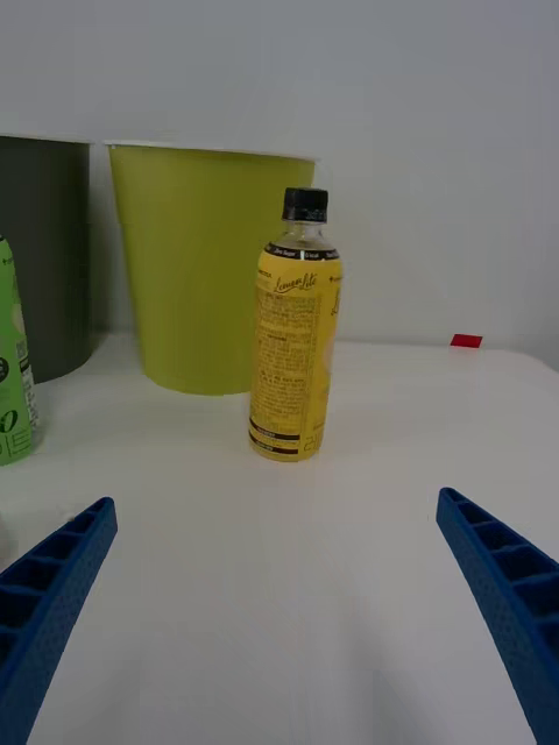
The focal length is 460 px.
the yellow-orange bottle broader than 0.044 metres
Reply YES or NO. -> YES.
I need the length of the yellow-orange bottle. -> About 0.204 metres.
How long would a straight line from the yellow-orange bottle seen at column 295, row 332 to the gray bin seen at column 41, row 269 be? -> About 0.258 metres.
Compare the depth of the yellow-orange bottle and the light green bin seen at column 205, row 269; which is closer to the camera? -> The yellow-orange bottle.
